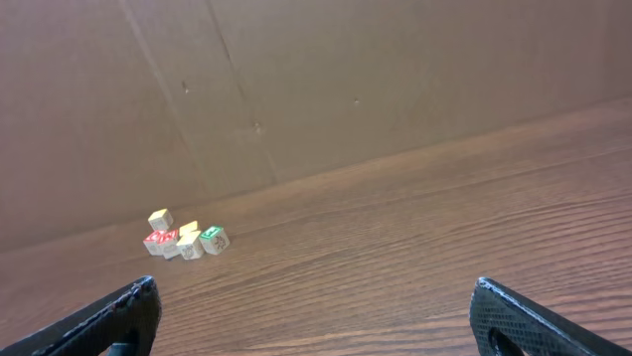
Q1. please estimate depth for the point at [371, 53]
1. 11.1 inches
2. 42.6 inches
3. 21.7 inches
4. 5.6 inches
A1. 3. 21.7 inches

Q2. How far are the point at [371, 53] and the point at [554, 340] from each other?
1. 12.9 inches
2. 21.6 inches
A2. 2. 21.6 inches

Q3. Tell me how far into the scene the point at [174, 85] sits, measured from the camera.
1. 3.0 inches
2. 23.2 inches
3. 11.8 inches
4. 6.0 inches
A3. 2. 23.2 inches

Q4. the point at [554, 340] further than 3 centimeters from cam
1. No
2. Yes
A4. 2. Yes

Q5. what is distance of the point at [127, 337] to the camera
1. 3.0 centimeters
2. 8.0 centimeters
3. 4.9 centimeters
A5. 2. 8.0 centimeters

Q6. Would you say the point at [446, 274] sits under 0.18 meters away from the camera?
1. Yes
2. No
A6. 2. No

